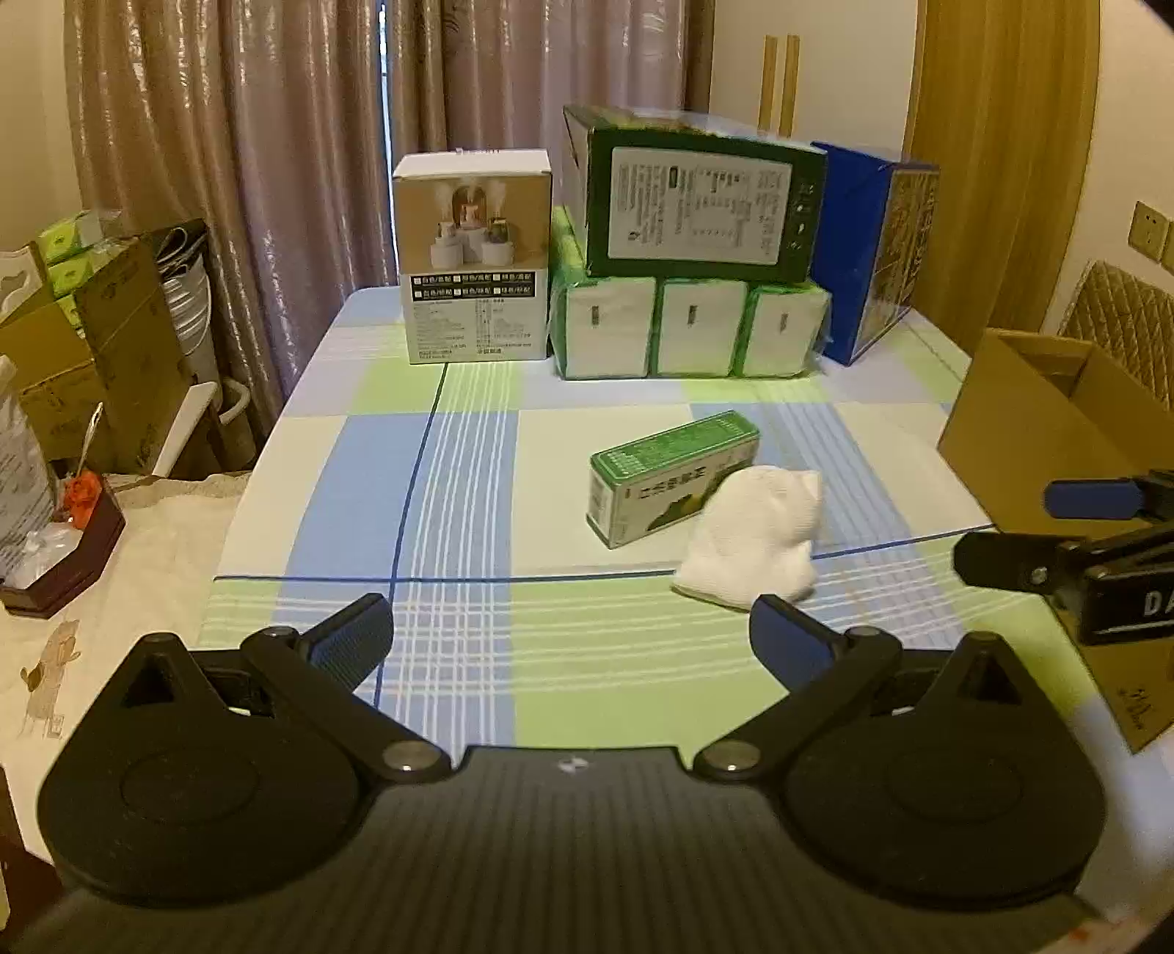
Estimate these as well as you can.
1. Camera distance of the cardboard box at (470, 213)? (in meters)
0.41
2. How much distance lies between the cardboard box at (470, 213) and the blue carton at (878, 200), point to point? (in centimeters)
37
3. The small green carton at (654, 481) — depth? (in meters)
0.32
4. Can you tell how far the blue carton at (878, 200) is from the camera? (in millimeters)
417
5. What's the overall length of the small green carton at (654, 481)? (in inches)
5
